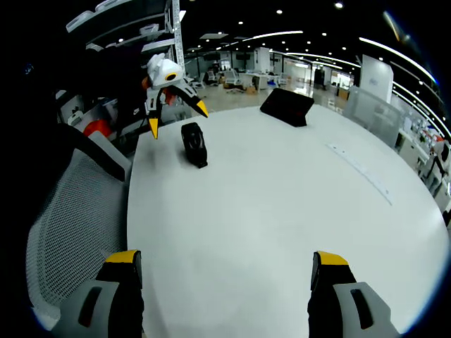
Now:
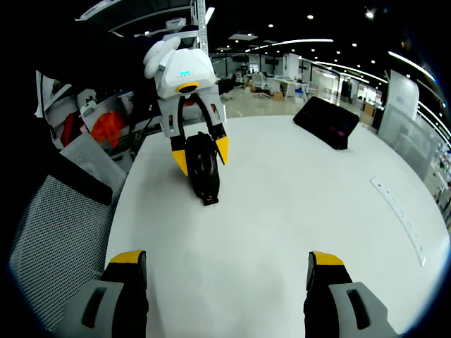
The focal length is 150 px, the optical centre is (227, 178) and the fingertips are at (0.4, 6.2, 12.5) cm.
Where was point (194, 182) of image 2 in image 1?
[190, 154]
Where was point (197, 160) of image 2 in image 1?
[191, 136]
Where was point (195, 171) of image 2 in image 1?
[190, 145]
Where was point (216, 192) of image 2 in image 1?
[206, 159]
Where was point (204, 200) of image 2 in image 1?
[198, 164]
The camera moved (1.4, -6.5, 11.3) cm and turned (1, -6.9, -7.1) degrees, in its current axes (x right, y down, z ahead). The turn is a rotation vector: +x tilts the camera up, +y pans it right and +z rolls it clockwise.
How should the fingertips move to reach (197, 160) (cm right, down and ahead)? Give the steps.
Same point in image 1: (191, 136)
Lens distortion: too large to triangulate
Depth ≈ 21.3 cm
Right of the camera = (x - centre x) * depth / focal length = (197 - 227) * 21.3 / 150 = -4.3 cm
Down from the camera = (y - centre y) * depth / focal length = (160 - 178) * 21.3 / 150 = -2.6 cm
From the fingertips = (right, down, depth) - fingertips = (-4.3, -2.6, 21.3) - (0.4, 6.2, 12.5) = (-4.7, -8.8, 8.8) cm
If I closed now, would that point be between the fingertips? no
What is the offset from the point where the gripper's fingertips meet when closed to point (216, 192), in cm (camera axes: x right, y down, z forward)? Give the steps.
Same point in image 1: (206, 159)
Lens distortion: small
Without the rotation = (206, 159) rotated by (-1, 6.9, 7.1) degrees = (226, 160)
Disparity in y = 160 - 192 = -32 px
Pixels from centre = 160 - 178 = -18 px
Depth = (focal length * move down - pixels from centre * move ahead) / disparity = (150 * (-6.5) - (-18) * 11.3) / (-32) = (-975 - (-203.4)) / (-32) = -771.6 / (-32) = 24.1 cm
Right of the camera = (x - centre x) * depth / focal length = (216 - 227) * 24.1 / 150 = -1.8 cm
Down from the camera = (y - centre y) * depth / focal length = (192 - 178) * 24.1 / 150 = 2.2 cm
From the fingertips = (right, down, depth) - fingertips = (-1.8, 2.2, 24.1) - (0.4, 6.2, 12.5) = (-2.2, -4.0, 11.6) cm
If I closed now, would that point be between the fingertips? no
